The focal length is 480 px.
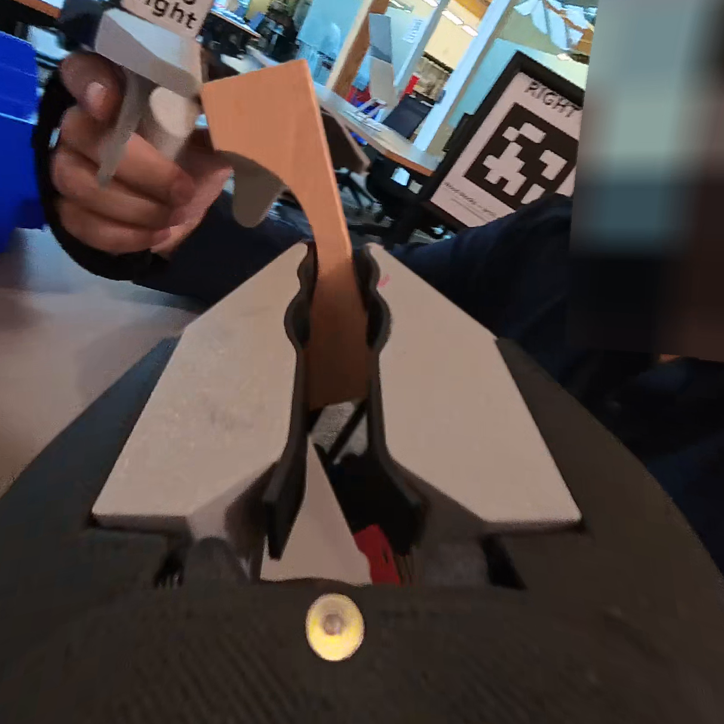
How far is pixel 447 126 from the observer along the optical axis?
4.641 m

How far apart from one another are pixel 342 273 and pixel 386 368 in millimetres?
45

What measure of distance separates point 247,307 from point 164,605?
0.060m

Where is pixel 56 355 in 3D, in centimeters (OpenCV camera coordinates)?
(-18.1, -0.6, 27.8)

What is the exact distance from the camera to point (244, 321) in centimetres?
9.8

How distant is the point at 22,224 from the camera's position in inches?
12.02

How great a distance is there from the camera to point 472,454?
0.076 metres

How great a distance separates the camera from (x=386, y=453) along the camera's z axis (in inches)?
2.98

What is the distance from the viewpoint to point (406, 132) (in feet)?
11.239

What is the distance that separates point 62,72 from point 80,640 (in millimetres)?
227

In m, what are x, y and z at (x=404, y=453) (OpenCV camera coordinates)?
(0.006, 0.013, 0.076)

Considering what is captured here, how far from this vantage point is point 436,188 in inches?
34.02

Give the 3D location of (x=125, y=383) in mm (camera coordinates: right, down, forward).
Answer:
(-42, 3, 84)

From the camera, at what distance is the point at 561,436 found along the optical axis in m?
0.080

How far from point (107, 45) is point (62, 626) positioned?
16.9 cm

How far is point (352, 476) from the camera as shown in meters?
0.459
